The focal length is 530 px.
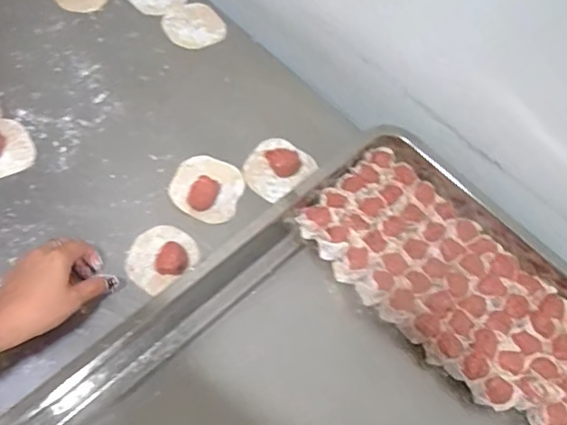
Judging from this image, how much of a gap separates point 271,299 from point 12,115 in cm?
38.2

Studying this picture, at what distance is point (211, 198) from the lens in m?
0.602

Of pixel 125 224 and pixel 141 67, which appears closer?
pixel 125 224

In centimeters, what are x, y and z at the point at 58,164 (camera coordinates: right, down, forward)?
(-26.6, -5.7, 59.1)

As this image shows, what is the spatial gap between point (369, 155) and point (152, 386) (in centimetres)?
35.7

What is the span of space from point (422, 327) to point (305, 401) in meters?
0.139

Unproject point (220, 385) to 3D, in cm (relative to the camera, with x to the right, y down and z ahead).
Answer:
(-6.5, 17.2, 52.8)

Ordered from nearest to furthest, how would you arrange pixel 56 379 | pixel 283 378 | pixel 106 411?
pixel 56 379 → pixel 106 411 → pixel 283 378

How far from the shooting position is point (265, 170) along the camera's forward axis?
64.4cm

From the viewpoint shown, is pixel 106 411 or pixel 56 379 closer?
pixel 56 379

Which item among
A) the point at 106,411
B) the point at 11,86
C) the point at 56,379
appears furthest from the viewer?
the point at 11,86

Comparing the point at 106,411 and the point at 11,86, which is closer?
the point at 106,411

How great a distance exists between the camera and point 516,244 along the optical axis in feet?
2.100

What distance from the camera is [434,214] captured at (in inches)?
24.88

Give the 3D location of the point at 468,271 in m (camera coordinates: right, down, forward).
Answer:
(0.186, 0.061, 0.607)

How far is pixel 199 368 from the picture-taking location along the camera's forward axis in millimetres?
529

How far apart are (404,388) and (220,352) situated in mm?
189

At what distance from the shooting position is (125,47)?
684 mm

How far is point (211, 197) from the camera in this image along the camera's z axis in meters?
0.602

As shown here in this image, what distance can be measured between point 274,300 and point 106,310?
179 millimetres

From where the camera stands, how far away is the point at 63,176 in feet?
1.927

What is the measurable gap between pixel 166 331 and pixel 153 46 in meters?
0.385

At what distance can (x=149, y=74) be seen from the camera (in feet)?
2.211
